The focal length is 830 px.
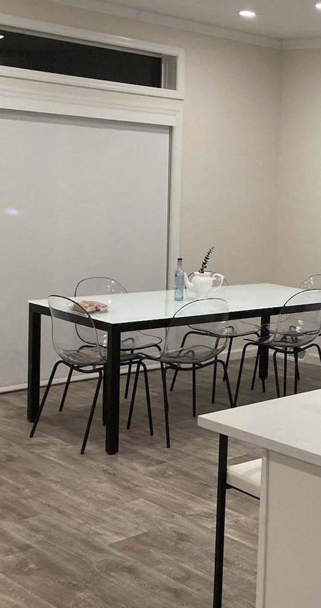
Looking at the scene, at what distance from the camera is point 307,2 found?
568cm

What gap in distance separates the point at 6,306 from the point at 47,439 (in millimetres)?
1343

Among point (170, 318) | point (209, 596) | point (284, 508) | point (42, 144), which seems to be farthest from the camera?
point (42, 144)

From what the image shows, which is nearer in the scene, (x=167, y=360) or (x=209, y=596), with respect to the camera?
(x=209, y=596)

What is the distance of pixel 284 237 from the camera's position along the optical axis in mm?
7643

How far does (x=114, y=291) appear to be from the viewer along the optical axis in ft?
19.7

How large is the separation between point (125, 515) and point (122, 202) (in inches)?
126

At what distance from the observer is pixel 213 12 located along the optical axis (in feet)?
20.3

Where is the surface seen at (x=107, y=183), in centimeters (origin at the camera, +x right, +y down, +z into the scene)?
(-41, -93, 639)

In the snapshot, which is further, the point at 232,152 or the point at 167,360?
the point at 232,152

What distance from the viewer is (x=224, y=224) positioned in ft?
23.8

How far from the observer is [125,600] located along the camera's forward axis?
3.05 m

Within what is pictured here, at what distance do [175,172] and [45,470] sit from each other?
3.21m

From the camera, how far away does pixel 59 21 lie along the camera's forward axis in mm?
5847

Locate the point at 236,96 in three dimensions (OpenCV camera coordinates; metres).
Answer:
(0.66, -1.81, 7.19)

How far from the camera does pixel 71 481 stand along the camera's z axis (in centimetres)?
424

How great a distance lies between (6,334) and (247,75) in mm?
3183

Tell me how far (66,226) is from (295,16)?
2.34m

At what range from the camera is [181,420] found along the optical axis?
5.43 metres

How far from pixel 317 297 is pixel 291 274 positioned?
5.86 ft

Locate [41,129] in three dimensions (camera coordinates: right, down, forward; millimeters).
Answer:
(-854, -1253, 5926)

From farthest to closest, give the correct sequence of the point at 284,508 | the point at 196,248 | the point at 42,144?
1. the point at 196,248
2. the point at 42,144
3. the point at 284,508

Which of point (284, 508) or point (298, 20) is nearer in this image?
point (284, 508)
